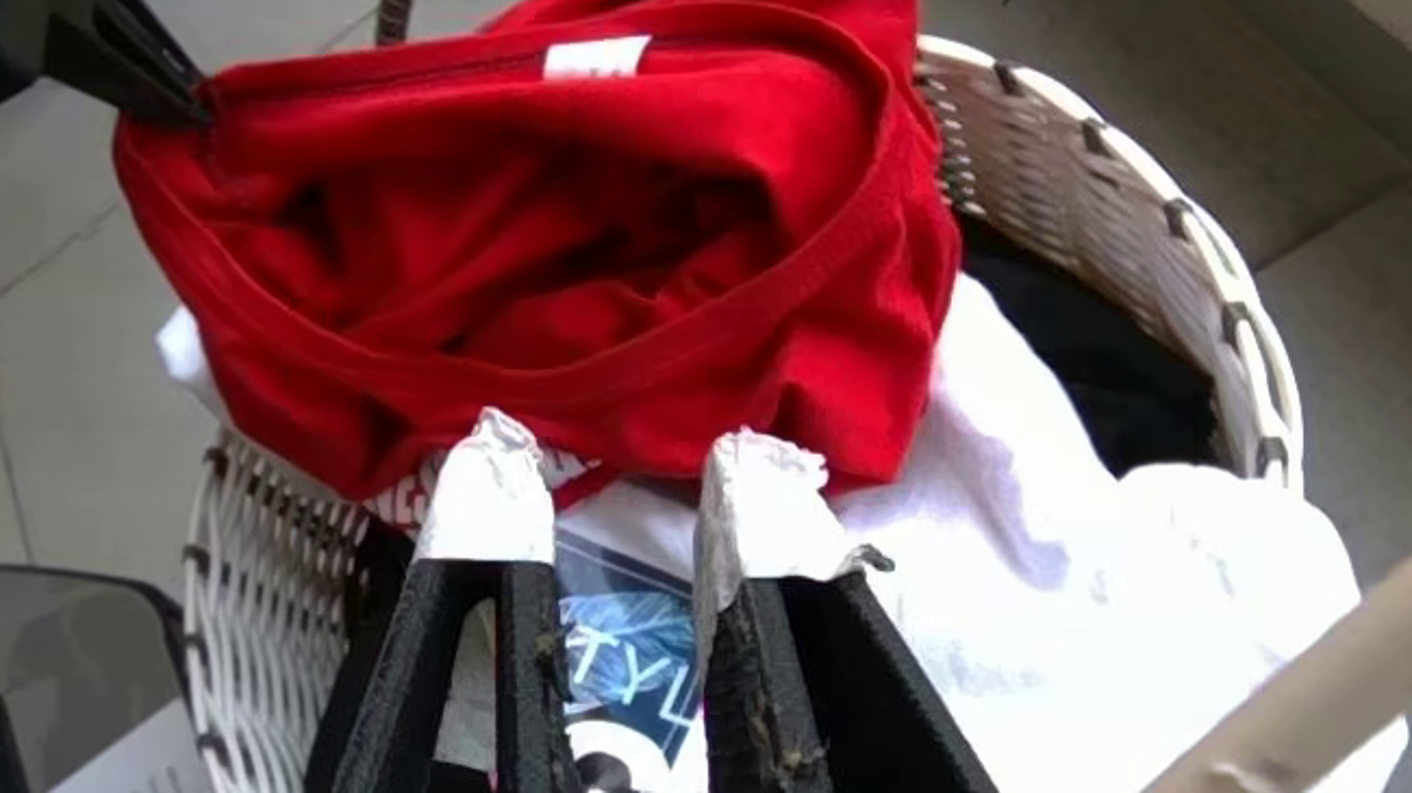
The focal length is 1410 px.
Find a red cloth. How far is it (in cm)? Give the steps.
Pixel: (631, 259)
Endpoints: (218, 379), (934, 158)
Size in pixels = √((934 - 218)² + (379 - 158)²) = 749 px
True size ≈ 22.0 cm
Depth = focal length · true size / size in pixels = 1410 · 22.0 / 749 = 41.4 cm
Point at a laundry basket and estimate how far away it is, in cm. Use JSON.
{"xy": [1054, 179], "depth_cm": 44.5}
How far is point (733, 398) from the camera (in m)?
0.391
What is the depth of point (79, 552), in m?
1.056
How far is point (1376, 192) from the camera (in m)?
0.730
